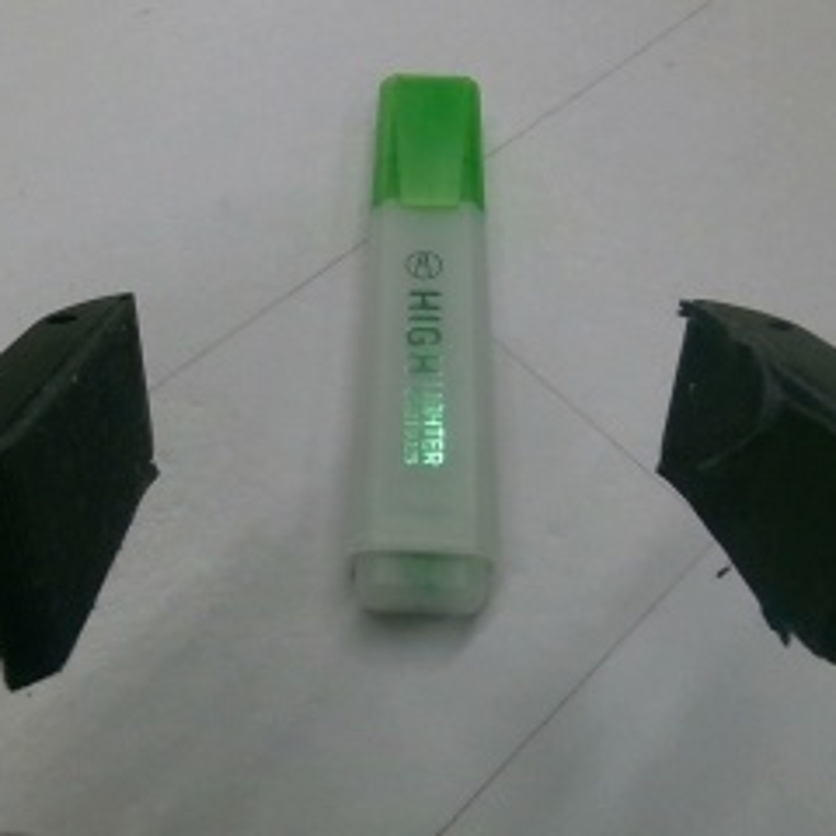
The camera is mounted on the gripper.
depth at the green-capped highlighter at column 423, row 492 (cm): 12.6
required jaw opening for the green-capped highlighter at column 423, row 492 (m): 0.023
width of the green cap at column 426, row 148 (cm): 2.2
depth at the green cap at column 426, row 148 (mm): 162
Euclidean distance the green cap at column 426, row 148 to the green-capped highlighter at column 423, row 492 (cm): 7.9
